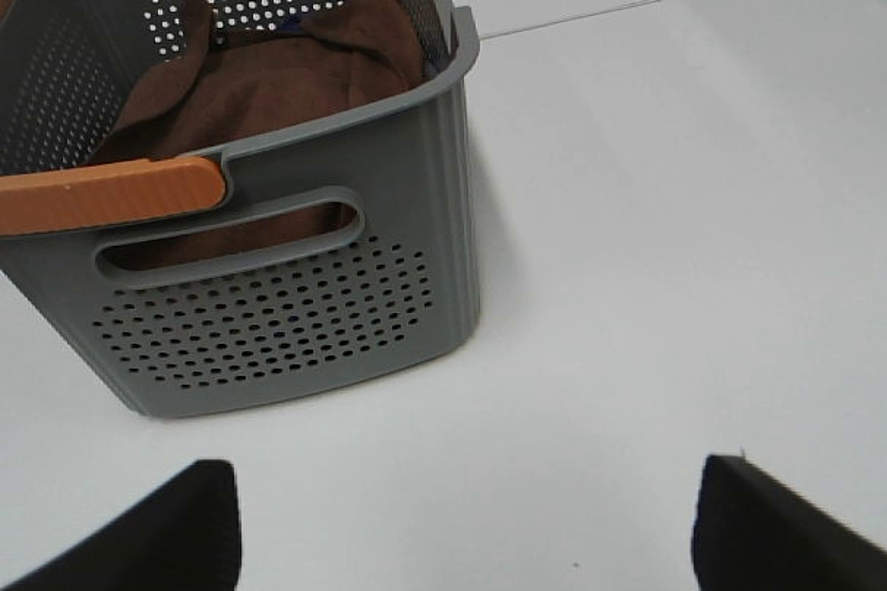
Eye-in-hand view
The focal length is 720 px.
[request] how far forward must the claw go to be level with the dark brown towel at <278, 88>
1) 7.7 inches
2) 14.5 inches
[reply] 2) 14.5 inches
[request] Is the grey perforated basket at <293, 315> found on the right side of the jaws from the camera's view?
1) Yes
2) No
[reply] 2) No
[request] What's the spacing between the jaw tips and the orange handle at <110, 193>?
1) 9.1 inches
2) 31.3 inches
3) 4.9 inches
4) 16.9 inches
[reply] 1) 9.1 inches
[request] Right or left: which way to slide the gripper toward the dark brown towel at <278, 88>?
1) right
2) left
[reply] 2) left
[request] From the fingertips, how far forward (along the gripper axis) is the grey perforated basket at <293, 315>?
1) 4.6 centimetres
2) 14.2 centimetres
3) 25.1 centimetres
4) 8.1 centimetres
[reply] 3) 25.1 centimetres
